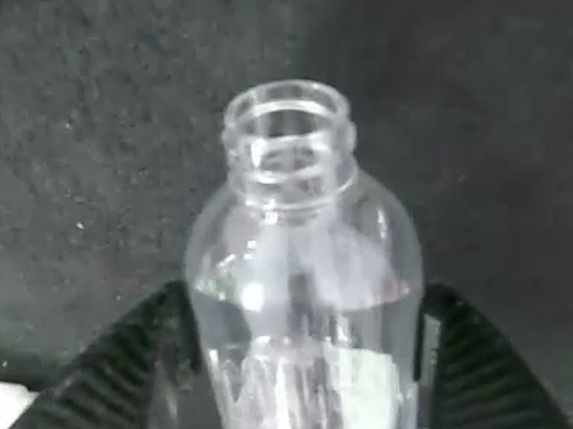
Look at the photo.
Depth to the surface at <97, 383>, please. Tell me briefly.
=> The distance between the lens and the surface at <97, 383> is 104 millimeters.
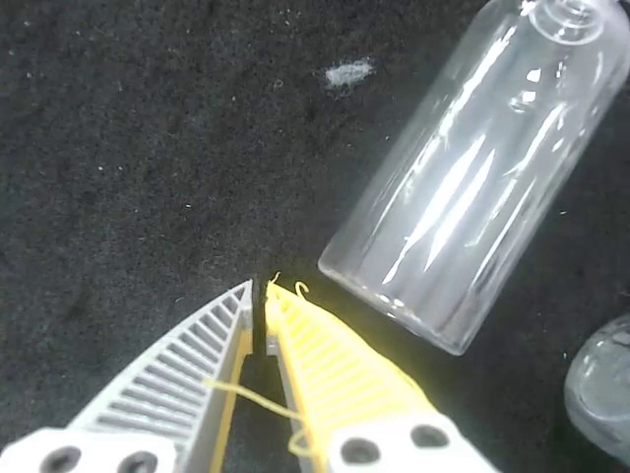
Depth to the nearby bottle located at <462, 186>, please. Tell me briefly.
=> The distance between the lens and the nearby bottle located at <462, 186> is 137 millimeters.
